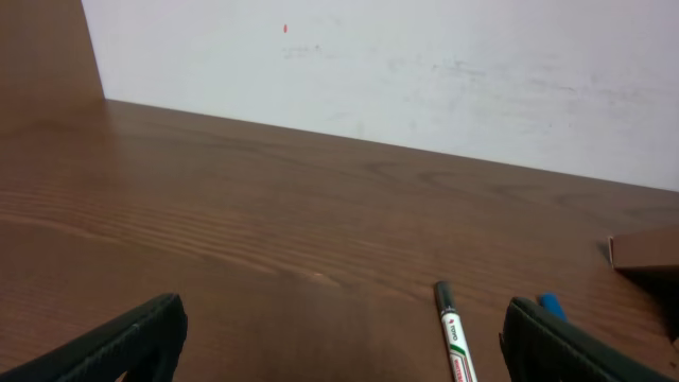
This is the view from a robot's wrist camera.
The z-distance from the camera to the point at (564, 334) is 7 centimeters.
Straight-line distance, the point at (44, 328) to the point at (268, 267): 18 centimeters.
Judging by eye, the point at (268, 267) is 34 centimeters from the camera.
The distance from the camera to the point at (245, 104) is 65 centimeters.
The camera sees the point at (545, 124) at a depth of 56 centimeters.
With the point at (44, 328) set to zero depth, the point at (544, 196) sits at 26 centimeters.
distance from the point at (564, 334) to the point at (545, 124) is roughly 59 centimeters
